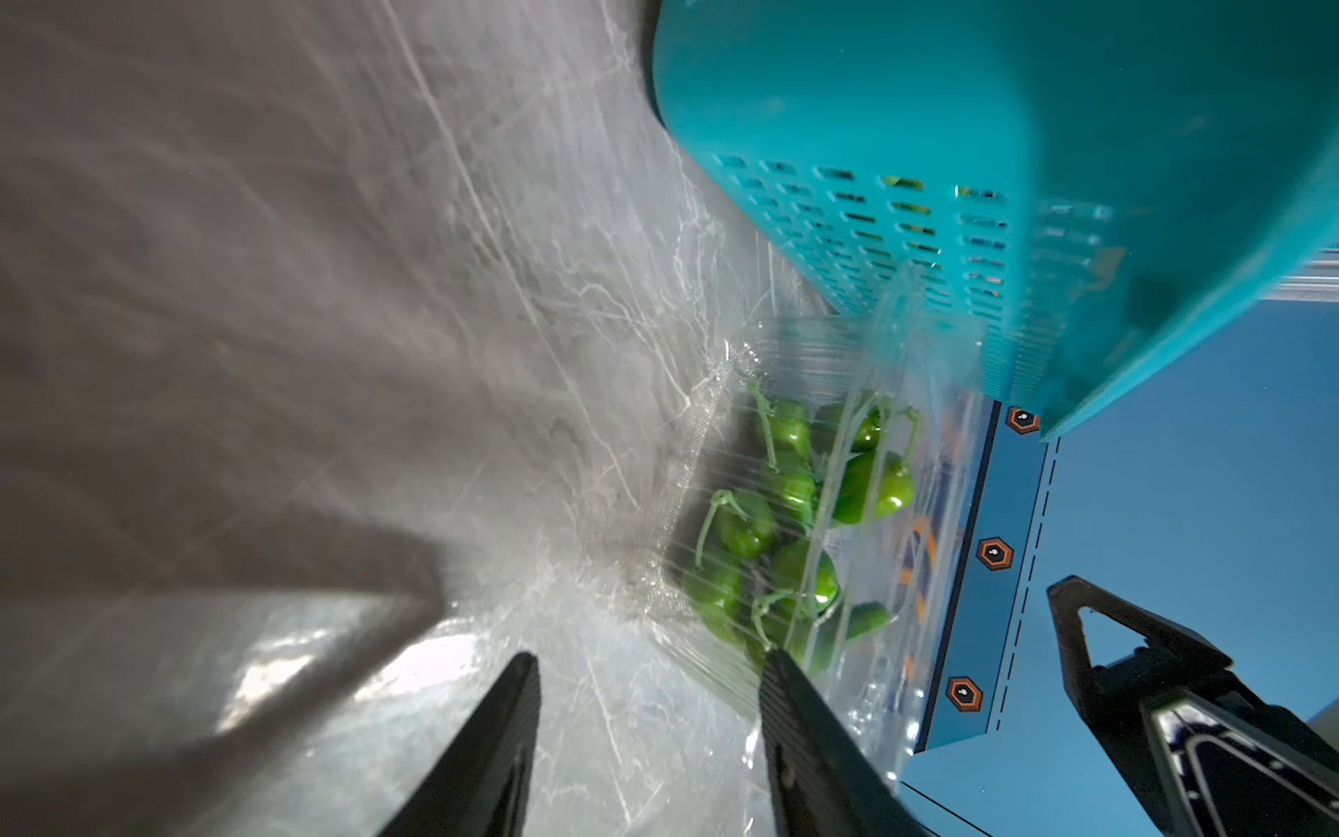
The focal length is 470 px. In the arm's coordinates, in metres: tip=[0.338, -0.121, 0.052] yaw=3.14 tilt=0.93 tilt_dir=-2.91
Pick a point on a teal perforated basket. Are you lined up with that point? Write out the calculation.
Teal perforated basket: at (942, 109)
Spot straight below the gripper: (537, 600)
Offset right in the image ≈ 0.030 m
Offset up in the image ≈ 0.097 m
Image right, in the arm's axes = (cos(yaw), sin(yaw)) = (cos(3.14), sin(3.14)) = (-1.000, 0.002)
Image up, in the arm's axes = (-sin(yaw), cos(yaw)) = (-0.002, -1.000)
Move = offset right * image right + offset up * image up = 0.030 * (-1.000, 0.002) + 0.097 * (-0.002, -1.000) = (-0.030, -0.097) m
Goal = tip + move = (0.338, -0.121) + (-0.030, -0.097) = (0.308, -0.218) m
Length of the move = sqrt((-0.030)^2 + (-0.097)^2) = 0.102 m
Lined up (within 0.02 m)? 0.102 >= 0.02, so no
